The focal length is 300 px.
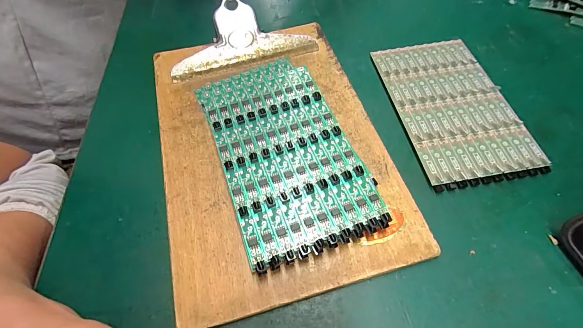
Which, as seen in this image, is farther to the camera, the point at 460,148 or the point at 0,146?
the point at 0,146

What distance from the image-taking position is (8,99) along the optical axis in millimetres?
338

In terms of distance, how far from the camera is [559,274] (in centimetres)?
16.2

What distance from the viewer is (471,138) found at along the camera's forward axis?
0.203 meters

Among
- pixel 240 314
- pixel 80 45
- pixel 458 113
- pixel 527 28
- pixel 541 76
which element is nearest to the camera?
pixel 240 314

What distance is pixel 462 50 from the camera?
9.95 inches

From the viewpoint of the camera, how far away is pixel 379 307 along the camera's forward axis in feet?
0.515

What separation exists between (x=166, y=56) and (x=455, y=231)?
0.822 feet

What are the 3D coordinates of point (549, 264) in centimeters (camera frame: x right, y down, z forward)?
(14.3, 5.6, 16.5)

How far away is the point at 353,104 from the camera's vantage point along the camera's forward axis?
0.729ft

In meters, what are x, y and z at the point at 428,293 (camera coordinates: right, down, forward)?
(0.073, 0.069, 0.159)

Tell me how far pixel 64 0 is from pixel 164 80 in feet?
0.627

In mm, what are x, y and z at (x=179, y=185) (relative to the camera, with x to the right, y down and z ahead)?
(-71, 14, 190)

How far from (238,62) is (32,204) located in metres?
0.192

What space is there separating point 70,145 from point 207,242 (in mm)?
382

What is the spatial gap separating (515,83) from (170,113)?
268 millimetres

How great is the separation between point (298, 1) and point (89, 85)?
287mm

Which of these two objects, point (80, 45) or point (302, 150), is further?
point (80, 45)

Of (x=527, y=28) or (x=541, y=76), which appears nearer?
(x=541, y=76)

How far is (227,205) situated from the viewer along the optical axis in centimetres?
18.3

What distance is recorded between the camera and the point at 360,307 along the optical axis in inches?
6.17

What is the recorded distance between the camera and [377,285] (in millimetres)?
163

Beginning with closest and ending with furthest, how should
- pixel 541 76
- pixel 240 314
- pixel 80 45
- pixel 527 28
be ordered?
1. pixel 240 314
2. pixel 541 76
3. pixel 527 28
4. pixel 80 45
